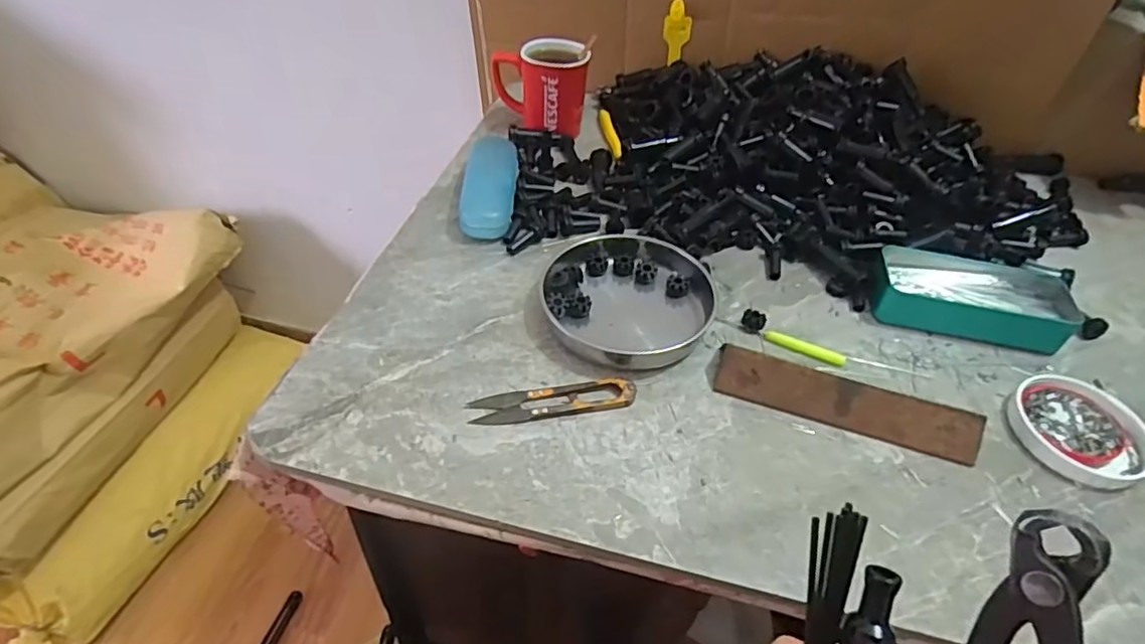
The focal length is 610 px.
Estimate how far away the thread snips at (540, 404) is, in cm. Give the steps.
Edges: (469, 421), (635, 396)
Physical span ~ 11.8 cm
Span in the image = sqrt((635 - 469)**2 + (421 - 396)**2) = 168 px
Depth = focal length * physical span / span in the image = 610 * 11.8 / 168 = 42.8 cm
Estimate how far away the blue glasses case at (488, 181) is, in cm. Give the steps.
Edges: (496, 134), (480, 240)
Physical span ~ 10.6 cm
Span in the image = sqrt((496 - 480)**2 + (240 - 134)**2) = 107 px
Depth = focal length * physical span / span in the image = 610 * 10.6 / 107 = 60.4 cm
